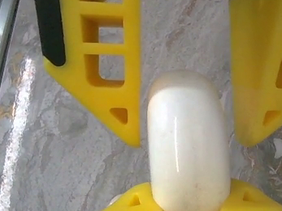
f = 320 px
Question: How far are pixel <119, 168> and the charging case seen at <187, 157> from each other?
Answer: Close to 251 millimeters.

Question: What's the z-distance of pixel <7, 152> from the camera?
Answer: I'd say 317 millimeters.

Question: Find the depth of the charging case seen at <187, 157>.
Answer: 73 millimeters, roughly.

